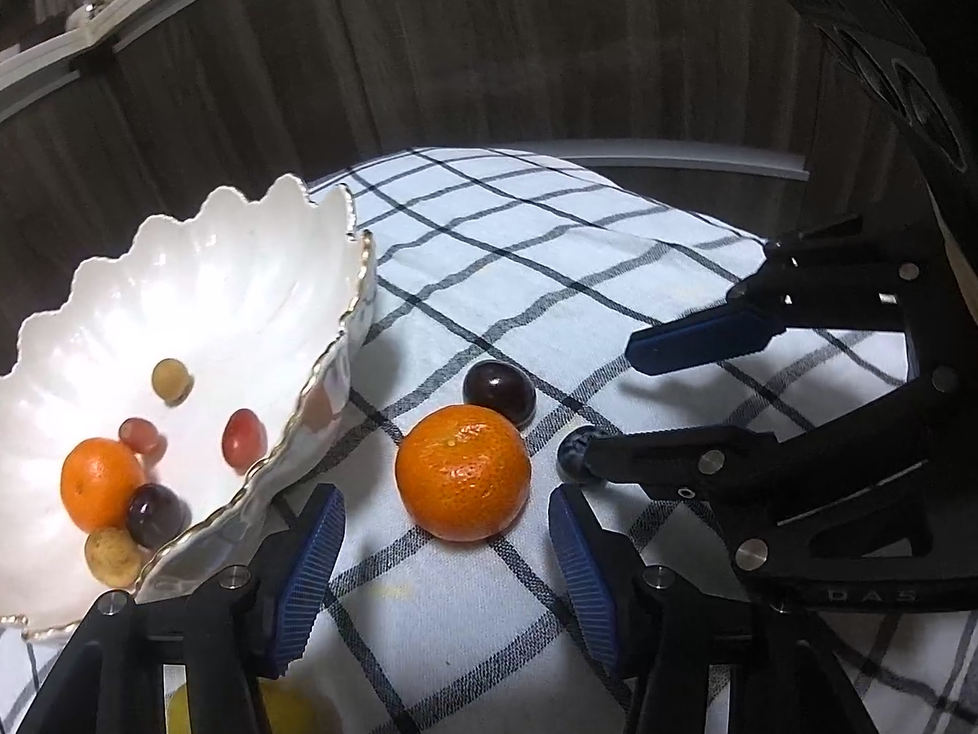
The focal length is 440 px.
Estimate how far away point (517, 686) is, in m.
0.108
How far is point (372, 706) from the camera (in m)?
0.110
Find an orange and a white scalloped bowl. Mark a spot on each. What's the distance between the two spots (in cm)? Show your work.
Orange: pixel (461, 466), depth ≈ 12.8 cm
White scalloped bowl: pixel (258, 293), depth ≈ 25.5 cm
Difference in the image plane ≈ 14.5 cm
Depth difference = 25.5 - 12.8 = 12.7 cm
Distance = √(difference in the image plane² + depth difference²) = √(14.5² + 12.7²) = 19.3 cm
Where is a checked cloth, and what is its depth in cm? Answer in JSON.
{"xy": [446, 668], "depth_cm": 11.6}
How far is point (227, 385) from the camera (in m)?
0.213
